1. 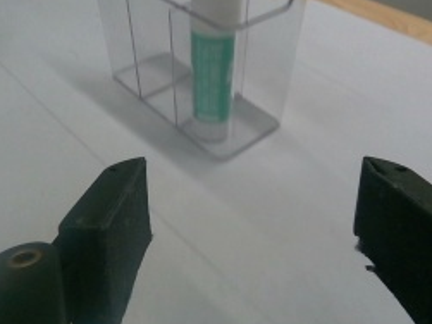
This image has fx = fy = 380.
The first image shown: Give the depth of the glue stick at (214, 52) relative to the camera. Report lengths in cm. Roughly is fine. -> 19
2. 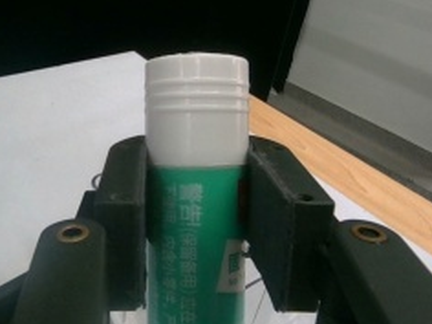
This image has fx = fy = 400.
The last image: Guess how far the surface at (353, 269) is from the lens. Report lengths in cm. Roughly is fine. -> 7
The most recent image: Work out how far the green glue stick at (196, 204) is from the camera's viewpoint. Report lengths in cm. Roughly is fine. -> 9
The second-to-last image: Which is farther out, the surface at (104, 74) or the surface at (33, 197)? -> surface at (104, 74)
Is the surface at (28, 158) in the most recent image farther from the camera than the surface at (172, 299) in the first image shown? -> Yes.
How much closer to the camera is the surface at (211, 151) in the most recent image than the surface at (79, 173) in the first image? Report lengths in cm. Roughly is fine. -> 13
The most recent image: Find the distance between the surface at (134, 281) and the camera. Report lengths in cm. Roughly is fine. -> 8
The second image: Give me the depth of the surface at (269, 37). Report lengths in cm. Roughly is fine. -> 141
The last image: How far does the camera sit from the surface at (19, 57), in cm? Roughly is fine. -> 85
